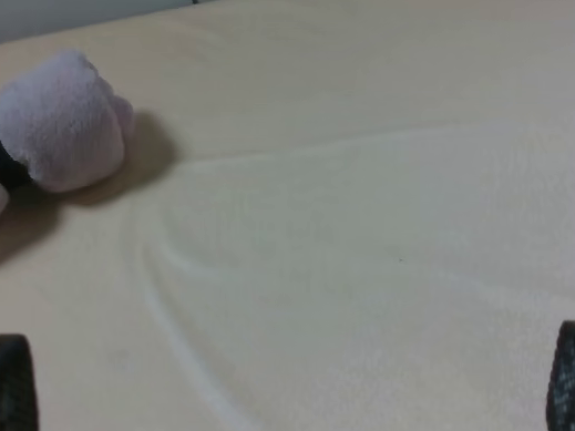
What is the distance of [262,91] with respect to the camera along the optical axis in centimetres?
57.3

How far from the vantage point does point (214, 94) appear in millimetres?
577

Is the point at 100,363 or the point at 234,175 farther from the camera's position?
the point at 234,175

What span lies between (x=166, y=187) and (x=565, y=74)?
327 millimetres

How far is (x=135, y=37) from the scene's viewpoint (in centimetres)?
64.4

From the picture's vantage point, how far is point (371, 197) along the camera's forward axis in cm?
48.5

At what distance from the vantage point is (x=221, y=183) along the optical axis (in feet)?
1.675

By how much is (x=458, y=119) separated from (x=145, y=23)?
1.049 feet

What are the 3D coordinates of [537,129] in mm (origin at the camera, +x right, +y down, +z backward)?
(186, -64, -510)

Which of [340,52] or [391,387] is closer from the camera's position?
[391,387]

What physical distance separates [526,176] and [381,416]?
0.678ft

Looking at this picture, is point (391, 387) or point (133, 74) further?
point (133, 74)

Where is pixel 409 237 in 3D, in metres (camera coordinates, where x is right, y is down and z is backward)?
(0.082, 0.015, -0.458)

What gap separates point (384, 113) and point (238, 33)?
17.7 centimetres

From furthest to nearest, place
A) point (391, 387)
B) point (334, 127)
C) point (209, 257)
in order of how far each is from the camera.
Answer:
point (334, 127), point (209, 257), point (391, 387)

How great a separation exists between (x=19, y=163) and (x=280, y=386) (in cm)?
24.4

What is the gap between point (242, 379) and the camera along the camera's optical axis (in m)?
0.405

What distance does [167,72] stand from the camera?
60.4 cm

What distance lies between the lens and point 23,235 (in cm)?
49.8

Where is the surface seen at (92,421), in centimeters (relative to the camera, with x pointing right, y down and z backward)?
(-11.5, 12.1, -39.9)

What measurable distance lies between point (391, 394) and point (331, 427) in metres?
0.039

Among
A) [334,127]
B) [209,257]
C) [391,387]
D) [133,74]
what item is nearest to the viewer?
[391,387]

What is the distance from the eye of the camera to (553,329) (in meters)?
0.404
